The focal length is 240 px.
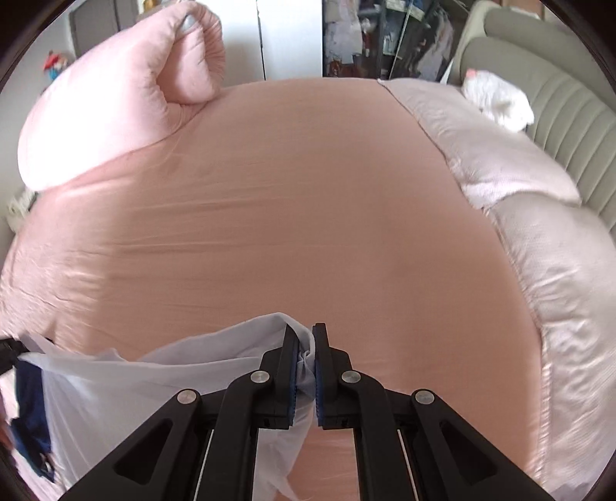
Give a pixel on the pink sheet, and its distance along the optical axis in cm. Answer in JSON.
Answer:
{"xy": [308, 200], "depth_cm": 39.1}

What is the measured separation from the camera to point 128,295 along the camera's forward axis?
314 millimetres

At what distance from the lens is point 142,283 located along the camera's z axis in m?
0.32

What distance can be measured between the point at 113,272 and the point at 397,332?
48.8 cm

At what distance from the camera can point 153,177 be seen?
468mm

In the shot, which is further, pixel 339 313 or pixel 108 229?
pixel 108 229

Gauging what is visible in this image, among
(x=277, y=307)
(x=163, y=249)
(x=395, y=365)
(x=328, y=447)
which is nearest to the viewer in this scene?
(x=328, y=447)

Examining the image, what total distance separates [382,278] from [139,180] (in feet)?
1.99

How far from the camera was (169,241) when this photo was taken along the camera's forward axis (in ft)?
1.19

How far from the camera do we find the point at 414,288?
306 mm

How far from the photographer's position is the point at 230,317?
29.5 centimetres

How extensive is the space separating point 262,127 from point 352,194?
1.117 feet

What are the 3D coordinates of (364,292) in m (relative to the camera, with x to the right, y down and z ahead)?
(0.074, 0.031, 0.306)

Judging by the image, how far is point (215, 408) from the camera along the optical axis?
0.06 m

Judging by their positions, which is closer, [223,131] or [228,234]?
[228,234]

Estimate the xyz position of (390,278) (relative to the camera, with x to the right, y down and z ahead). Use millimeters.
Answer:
(115, 13, 315)

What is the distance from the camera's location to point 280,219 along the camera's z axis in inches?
14.67

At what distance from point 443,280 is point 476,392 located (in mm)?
171
